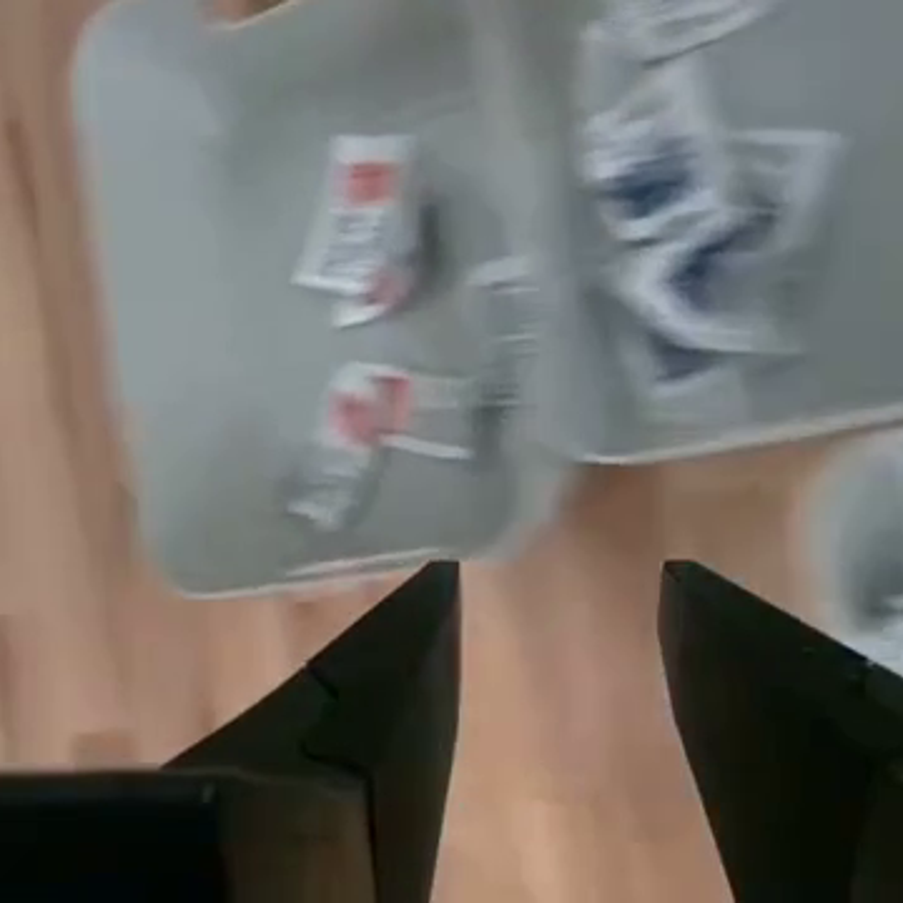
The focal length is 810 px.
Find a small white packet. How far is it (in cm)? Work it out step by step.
Position in the image: (359, 254)
Endpoints: (349, 296), (393, 137)
Apparent size = sqrt((393 - 349)^2 + (296 - 137)^2) = 165 px
Physical size: about 6.4 cm
Depth = focal length * physical size / apparent size = 810 * 6.4 / 165 = 31.4 cm
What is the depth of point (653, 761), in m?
0.28
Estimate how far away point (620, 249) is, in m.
0.27
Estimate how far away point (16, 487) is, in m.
0.39
